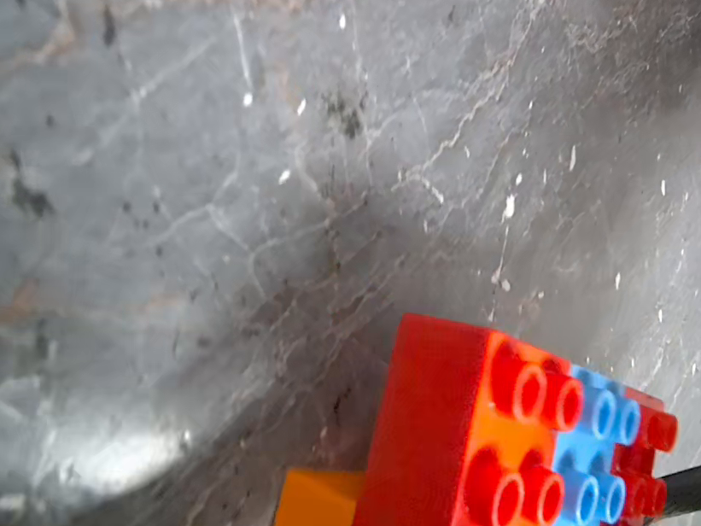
I'm checking: the point at (x=457, y=121) further than 5.4 cm from the camera? Answer: Yes
Guess how far the point at (x=618, y=426) is from the lens. (in centimeters) Round it. Answer: Approximately 11 cm
how far the point at (x=54, y=499) from the point at (x=442, y=351)
(in centimeters) Round it. Answer: Approximately 6 cm
How far does the camera sit from the point at (x=442, y=351), in centimeters? Round it. Answer: Approximately 9 cm
depth of the point at (x=1, y=449)
(in centimeters) Round it. Answer: Approximately 8 cm
